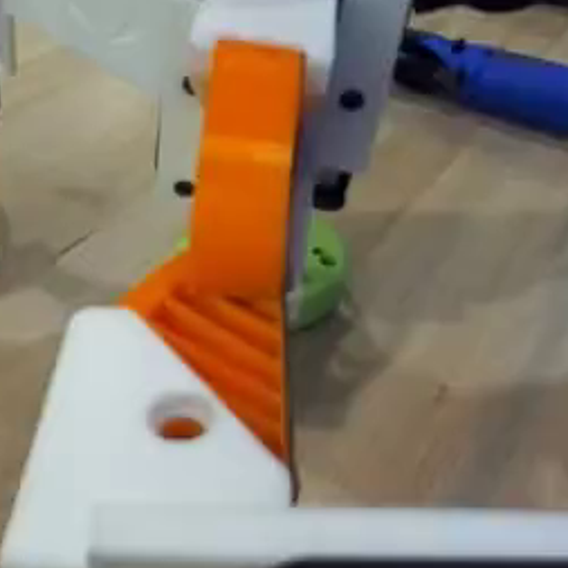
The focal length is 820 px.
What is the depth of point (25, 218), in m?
0.469
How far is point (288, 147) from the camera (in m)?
0.162
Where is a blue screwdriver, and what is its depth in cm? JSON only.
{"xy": [530, 90], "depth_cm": 56.4}
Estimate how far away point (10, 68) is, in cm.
32.2
